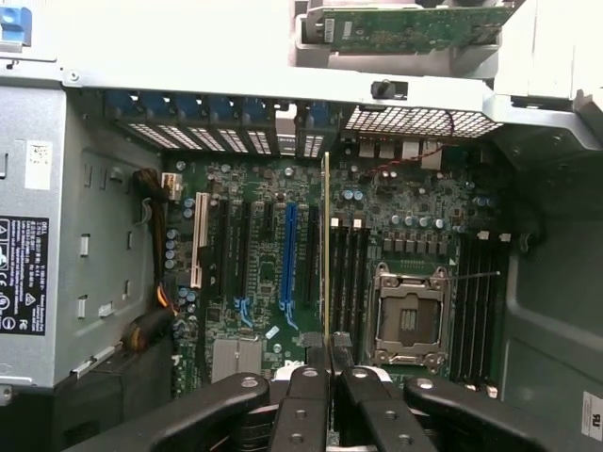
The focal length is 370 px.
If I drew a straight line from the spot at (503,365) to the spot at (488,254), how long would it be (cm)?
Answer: 10.5 cm
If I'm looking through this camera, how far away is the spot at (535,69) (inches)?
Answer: 14.4 in
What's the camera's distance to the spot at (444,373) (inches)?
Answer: 13.8 in
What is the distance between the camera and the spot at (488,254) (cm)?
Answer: 34.7 cm
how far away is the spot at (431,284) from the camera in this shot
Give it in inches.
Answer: 13.6 in
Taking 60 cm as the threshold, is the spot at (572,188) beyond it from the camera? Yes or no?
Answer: no
